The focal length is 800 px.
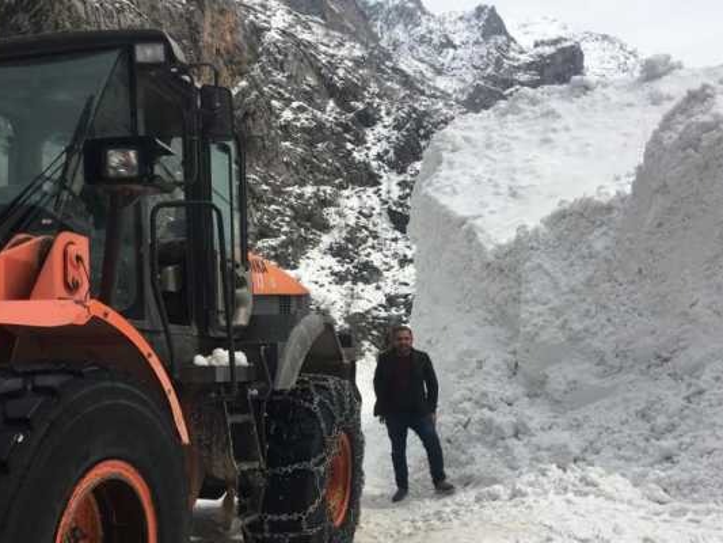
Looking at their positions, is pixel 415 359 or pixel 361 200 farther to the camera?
pixel 361 200

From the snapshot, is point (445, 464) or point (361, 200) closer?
point (445, 464)

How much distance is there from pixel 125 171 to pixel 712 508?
13.0 feet

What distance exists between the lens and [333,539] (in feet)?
13.8

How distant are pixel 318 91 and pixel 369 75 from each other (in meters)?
8.36

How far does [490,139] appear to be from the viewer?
11.2m

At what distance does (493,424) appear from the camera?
6837 mm

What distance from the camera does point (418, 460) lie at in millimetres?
7269

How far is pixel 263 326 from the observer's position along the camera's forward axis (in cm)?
422

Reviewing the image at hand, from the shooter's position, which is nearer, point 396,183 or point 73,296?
point 73,296

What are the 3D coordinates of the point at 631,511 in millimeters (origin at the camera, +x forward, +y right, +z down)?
(4844, 1647, 1461)

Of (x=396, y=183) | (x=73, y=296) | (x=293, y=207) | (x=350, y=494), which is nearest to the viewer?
(x=73, y=296)

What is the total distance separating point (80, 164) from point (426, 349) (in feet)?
22.5

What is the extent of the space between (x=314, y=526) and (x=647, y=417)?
3.35 m

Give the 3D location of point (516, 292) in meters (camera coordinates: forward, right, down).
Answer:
(8.26, 1.60, 0.22)

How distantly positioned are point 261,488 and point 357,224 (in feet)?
107

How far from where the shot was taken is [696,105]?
24.6 feet

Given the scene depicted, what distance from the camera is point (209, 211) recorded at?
3.64m

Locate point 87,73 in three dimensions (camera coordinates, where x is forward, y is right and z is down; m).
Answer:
(3.04, -1.03, -0.74)

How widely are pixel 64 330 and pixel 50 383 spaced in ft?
1.40

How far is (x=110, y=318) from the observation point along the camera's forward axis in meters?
2.60

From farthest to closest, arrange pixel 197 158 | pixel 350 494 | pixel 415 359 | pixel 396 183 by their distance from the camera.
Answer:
pixel 396 183 → pixel 415 359 → pixel 350 494 → pixel 197 158

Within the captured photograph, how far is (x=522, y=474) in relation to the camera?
5.81 metres
